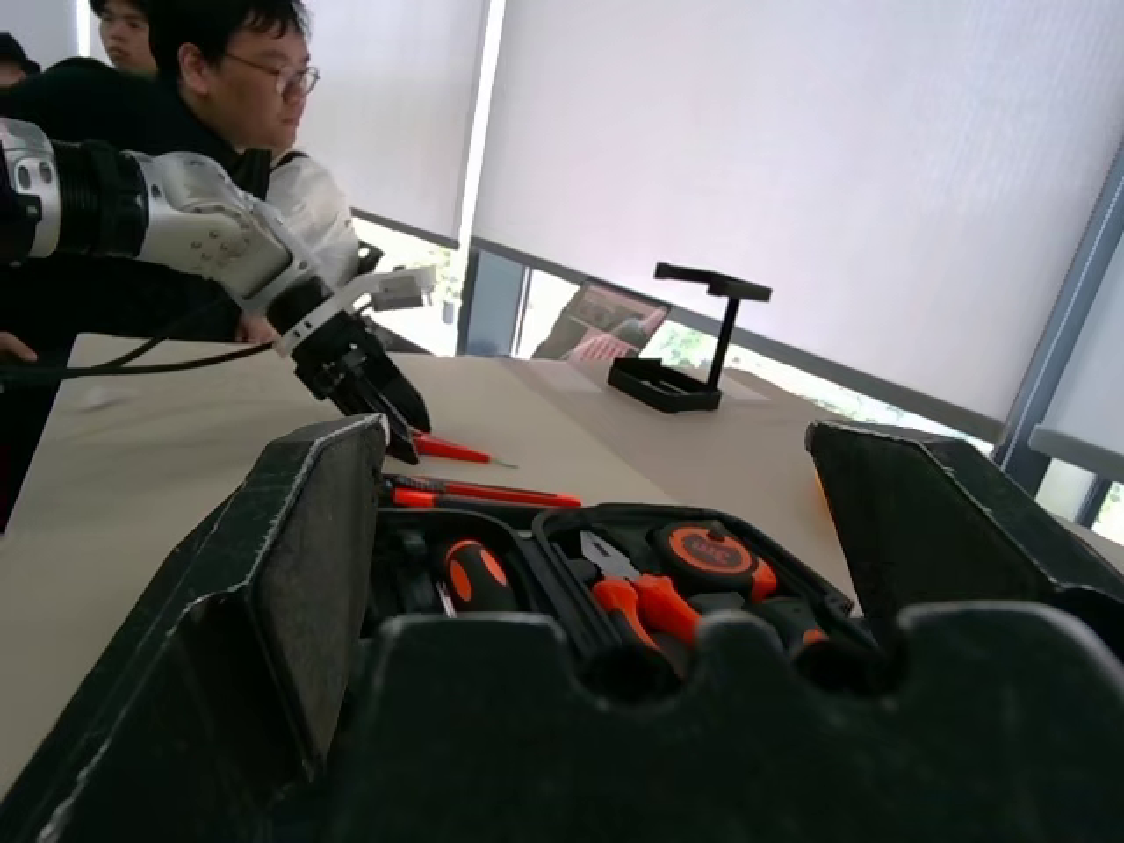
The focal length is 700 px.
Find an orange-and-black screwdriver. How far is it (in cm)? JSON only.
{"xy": [478, 578], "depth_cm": 31.1}
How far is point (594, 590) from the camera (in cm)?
31.8
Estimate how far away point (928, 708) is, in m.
0.04
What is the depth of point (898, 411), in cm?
92.9
